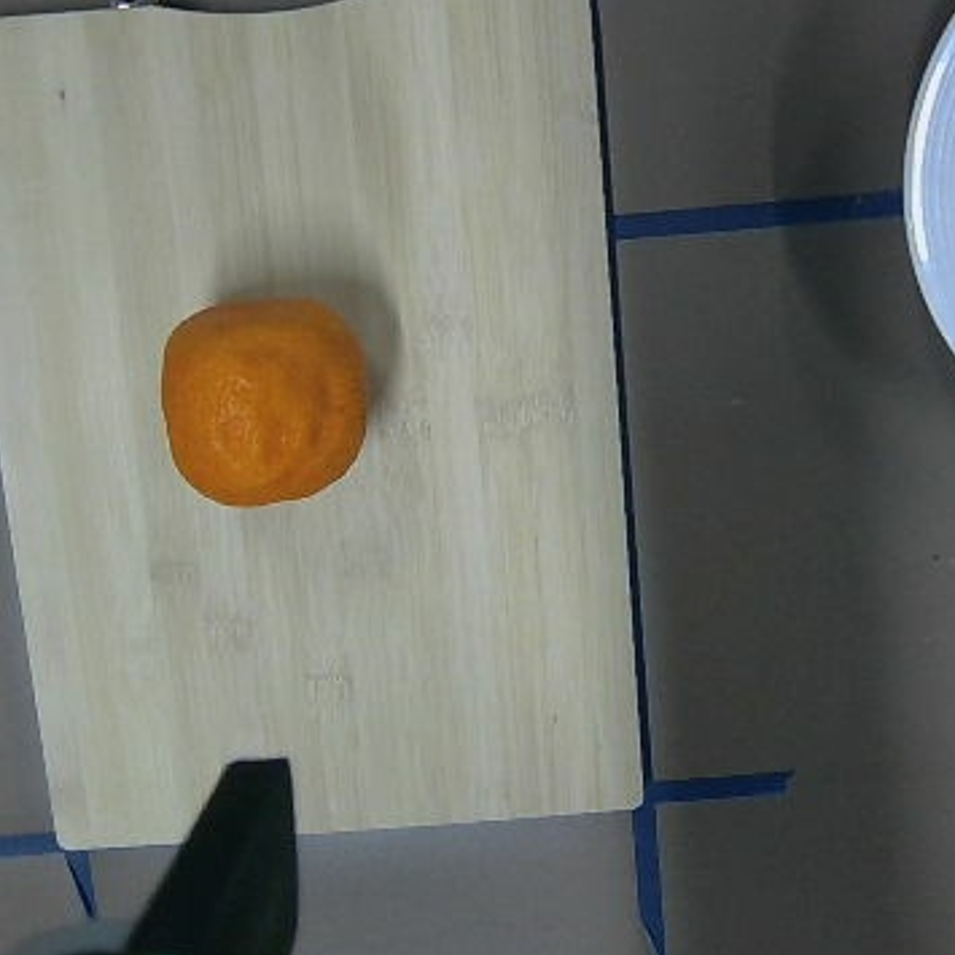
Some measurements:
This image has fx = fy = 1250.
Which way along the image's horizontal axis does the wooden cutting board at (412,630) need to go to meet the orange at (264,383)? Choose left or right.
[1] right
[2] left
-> [2]
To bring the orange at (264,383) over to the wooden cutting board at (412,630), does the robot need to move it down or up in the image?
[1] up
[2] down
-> [2]
